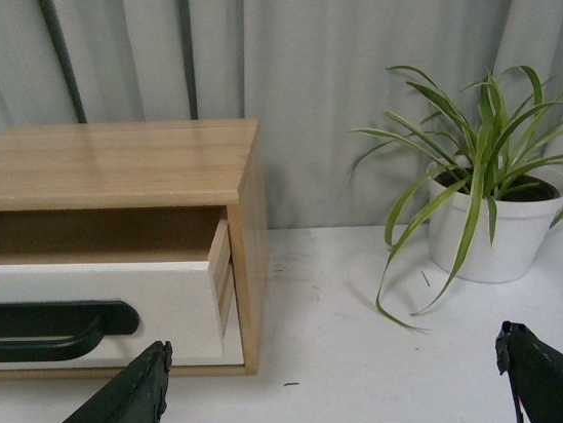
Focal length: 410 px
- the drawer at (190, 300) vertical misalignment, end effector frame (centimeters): down 8.6
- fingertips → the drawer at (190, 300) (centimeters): 17.1
